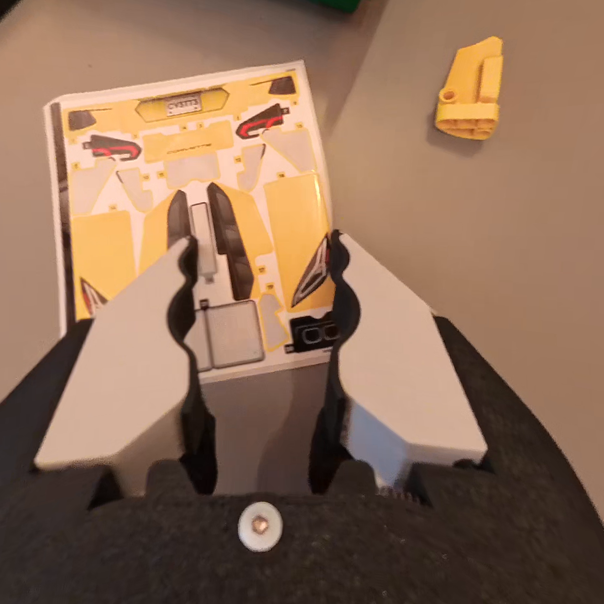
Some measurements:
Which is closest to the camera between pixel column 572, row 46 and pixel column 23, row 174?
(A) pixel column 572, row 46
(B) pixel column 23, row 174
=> B
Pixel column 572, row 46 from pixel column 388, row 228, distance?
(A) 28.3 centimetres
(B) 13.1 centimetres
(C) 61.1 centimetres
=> B
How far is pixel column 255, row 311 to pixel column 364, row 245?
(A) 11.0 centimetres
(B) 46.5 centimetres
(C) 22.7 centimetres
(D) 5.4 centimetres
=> D
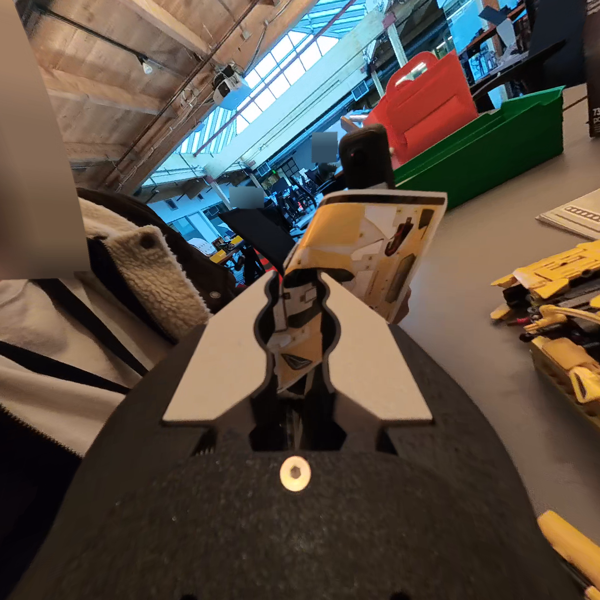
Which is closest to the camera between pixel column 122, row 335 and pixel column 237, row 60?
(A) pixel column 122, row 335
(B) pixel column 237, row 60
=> A
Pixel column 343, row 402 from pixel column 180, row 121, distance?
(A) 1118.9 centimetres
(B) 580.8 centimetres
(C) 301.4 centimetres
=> B
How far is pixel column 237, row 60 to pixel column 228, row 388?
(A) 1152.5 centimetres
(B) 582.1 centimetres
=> B
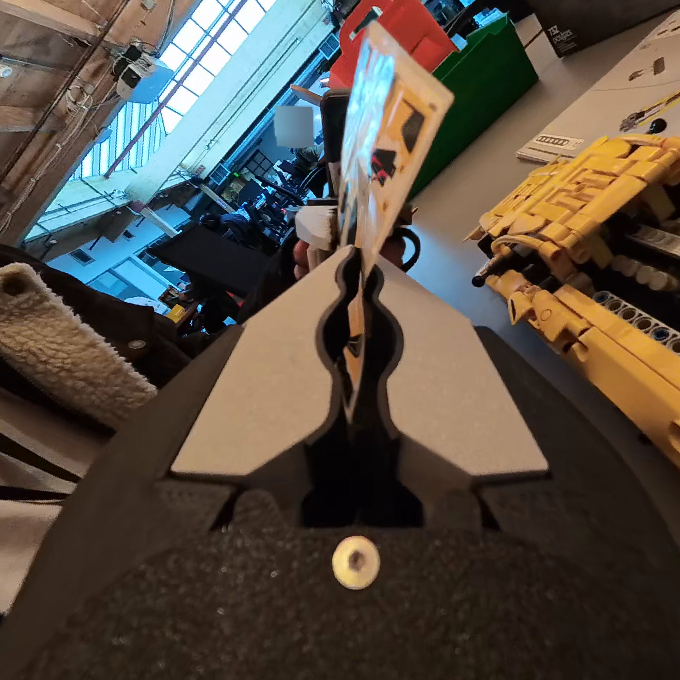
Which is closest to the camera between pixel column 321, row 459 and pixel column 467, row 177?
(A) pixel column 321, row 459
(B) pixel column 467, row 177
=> A
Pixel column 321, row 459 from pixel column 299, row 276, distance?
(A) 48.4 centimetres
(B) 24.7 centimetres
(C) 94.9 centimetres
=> B
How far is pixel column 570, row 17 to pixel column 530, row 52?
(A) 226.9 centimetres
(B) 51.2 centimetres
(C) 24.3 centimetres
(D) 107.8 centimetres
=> C
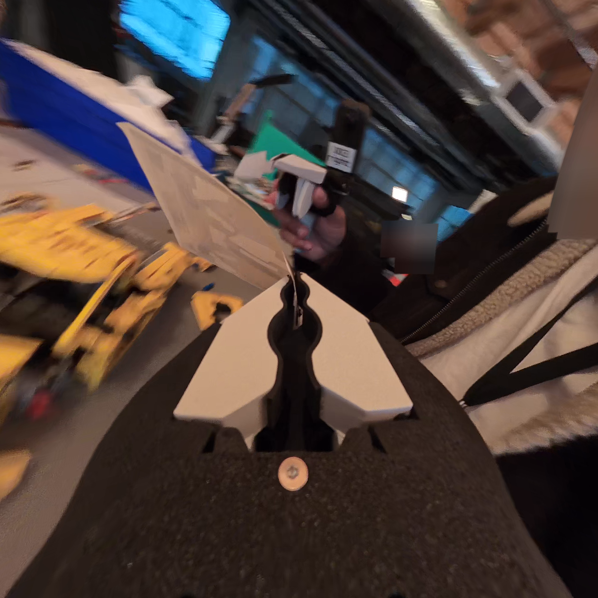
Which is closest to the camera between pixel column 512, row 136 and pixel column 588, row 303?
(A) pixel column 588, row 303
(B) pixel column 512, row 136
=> A
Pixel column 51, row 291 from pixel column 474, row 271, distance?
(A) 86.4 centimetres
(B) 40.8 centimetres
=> B
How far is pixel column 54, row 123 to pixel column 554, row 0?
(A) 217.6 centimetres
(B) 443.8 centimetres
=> B
